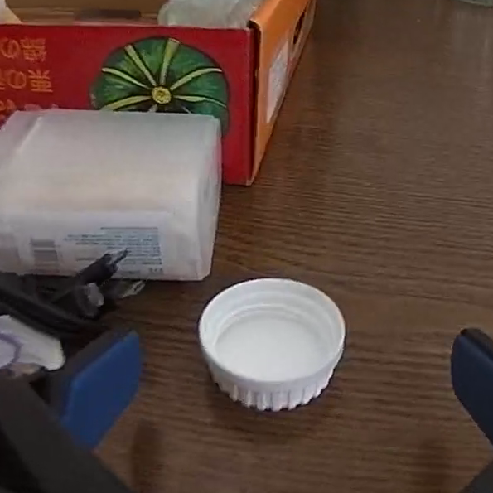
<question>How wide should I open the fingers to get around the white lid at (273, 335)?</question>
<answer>It measures about 4.0 cm.</answer>
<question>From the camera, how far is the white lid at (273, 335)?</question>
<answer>17.6 cm or so.</answer>
